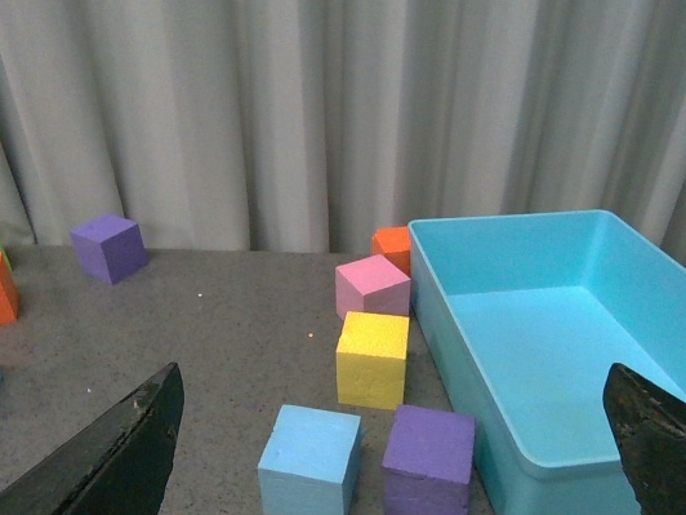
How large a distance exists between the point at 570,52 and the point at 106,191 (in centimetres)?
62.0

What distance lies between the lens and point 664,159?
63.6 centimetres

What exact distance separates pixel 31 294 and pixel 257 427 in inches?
14.80

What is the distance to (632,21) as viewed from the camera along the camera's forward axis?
0.556 metres

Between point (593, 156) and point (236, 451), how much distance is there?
21.23 inches

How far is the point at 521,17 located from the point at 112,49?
478 mm

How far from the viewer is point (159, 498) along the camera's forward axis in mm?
89

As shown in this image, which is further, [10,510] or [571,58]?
[571,58]

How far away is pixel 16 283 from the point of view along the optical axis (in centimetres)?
65.5

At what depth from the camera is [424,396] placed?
47.8cm

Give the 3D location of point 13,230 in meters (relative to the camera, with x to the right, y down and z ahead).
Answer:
(-0.468, -0.038, 0.722)

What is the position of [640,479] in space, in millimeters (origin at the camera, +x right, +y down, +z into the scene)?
(52, 39, 88)

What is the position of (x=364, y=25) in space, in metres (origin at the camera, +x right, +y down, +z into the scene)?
(0.025, -0.277, 0.614)

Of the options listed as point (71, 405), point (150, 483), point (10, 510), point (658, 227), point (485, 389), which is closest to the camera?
point (10, 510)

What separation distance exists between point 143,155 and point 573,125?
0.561 m

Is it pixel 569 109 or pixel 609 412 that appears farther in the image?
pixel 569 109

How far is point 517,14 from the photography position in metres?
0.564

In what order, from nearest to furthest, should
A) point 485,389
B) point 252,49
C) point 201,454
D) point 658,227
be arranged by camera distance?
point 485,389 → point 201,454 → point 252,49 → point 658,227

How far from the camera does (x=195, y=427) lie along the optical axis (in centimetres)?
44.8

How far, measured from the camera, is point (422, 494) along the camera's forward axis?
34.5cm

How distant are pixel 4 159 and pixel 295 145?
0.394m

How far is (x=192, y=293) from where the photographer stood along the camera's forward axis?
630mm

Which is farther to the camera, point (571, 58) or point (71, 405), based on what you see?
point (571, 58)
